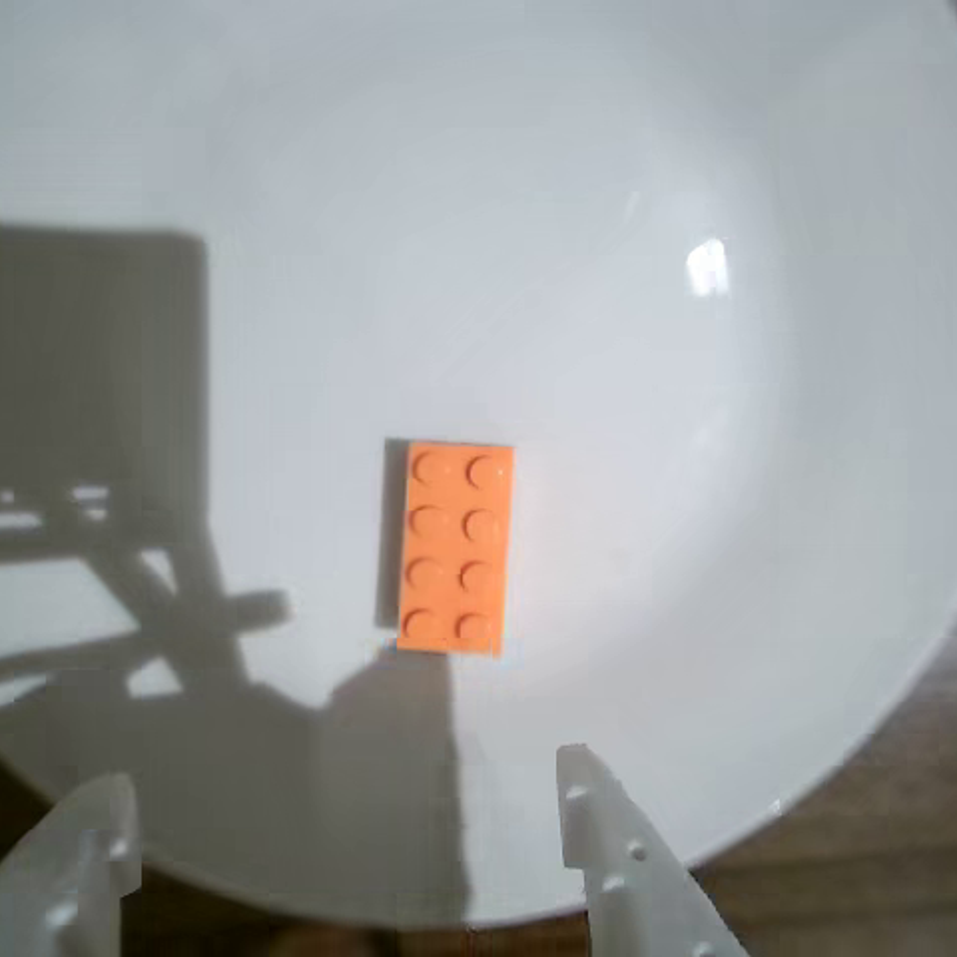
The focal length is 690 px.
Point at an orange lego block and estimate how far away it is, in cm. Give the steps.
Location: (457, 545)
Edges: (448, 653), (462, 446)
Apparent size = sqrt((462 - 448)^2 + (653 - 446)^2) = 207 px
Real size ≈ 3.6 cm
Distance = focal length * real size / apparent size = 690 * 3.6 / 207 = 12.0 cm
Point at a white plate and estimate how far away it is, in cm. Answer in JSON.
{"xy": [762, 377], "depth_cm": 12.6}
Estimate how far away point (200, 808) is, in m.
0.113
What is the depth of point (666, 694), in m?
0.119
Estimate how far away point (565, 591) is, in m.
0.127
